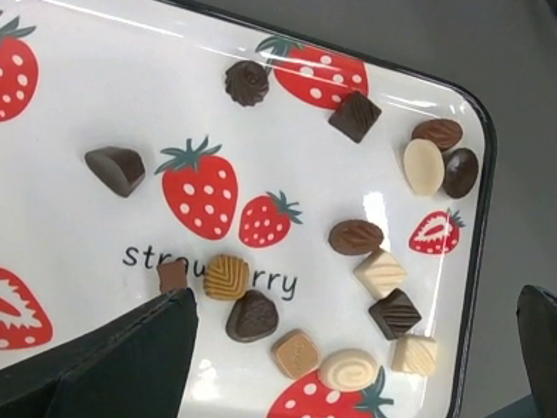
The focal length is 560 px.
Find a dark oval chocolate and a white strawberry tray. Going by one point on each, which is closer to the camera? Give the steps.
Dark oval chocolate: pixel (460, 179), depth ≈ 39.0 cm
White strawberry tray: pixel (17, 256), depth ≈ 31.5 cm
Depths: 31.5 < 39.0
Answer: white strawberry tray
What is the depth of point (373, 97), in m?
0.390
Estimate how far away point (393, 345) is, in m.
0.379
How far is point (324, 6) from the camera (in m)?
0.388
